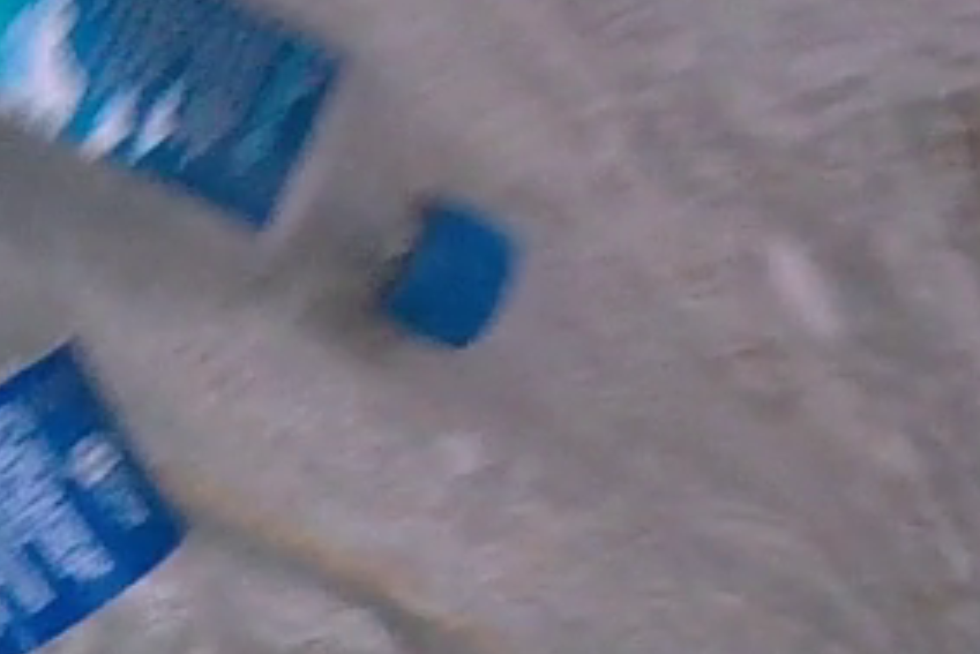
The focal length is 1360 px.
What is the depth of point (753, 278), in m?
0.372
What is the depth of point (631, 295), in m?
0.354
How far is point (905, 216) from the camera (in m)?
0.400
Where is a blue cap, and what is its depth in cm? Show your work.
Position in the image: (444, 299)
Opposite edges: (426, 336), (482, 213)
Span in the image = sqrt((482 - 426)^2 + (336 - 213)^2) = 135 px
Actual span: about 2.9 cm
Depth = focal length * actual span / span in the image = 1360 * 2.9 / 135 = 29.2 cm
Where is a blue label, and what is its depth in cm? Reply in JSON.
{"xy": [12, 517], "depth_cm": 22.8}
